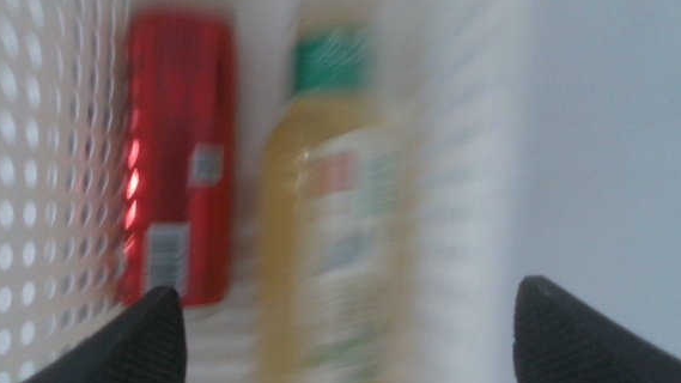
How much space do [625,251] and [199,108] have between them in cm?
26.4

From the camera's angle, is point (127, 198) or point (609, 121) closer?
point (127, 198)

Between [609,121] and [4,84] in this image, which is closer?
[4,84]

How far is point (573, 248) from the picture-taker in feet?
1.099

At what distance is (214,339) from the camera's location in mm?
307

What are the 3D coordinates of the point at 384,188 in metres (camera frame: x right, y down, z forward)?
(0.021, -0.001, 0.252)

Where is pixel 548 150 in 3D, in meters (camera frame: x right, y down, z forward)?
(0.128, -0.026, 0.338)

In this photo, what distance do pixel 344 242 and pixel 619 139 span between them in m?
0.203

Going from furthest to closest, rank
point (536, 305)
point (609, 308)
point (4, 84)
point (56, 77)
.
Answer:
1. point (609, 308)
2. point (56, 77)
3. point (4, 84)
4. point (536, 305)

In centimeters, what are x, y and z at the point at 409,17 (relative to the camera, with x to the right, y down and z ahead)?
(4.3, -10.8, 33.6)

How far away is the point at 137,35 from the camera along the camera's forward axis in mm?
252

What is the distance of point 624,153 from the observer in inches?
13.33

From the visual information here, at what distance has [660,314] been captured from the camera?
334 millimetres

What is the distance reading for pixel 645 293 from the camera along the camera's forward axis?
1.097 ft

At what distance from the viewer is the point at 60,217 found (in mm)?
245

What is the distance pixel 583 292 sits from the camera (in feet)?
1.093

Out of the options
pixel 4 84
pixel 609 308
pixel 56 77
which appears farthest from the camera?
pixel 609 308

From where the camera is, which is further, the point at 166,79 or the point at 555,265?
the point at 555,265

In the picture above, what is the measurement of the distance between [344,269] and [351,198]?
1.28 inches

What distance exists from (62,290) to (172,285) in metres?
0.053

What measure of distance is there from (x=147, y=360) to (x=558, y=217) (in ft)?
0.954

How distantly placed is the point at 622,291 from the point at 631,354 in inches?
11.13

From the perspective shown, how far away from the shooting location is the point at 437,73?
1.106 feet
